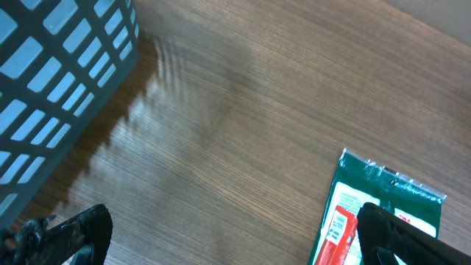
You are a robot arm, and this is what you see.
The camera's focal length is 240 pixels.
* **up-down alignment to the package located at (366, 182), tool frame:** 4 in down.
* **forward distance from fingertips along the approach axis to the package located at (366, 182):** 7 in.
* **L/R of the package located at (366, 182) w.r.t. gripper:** Right.
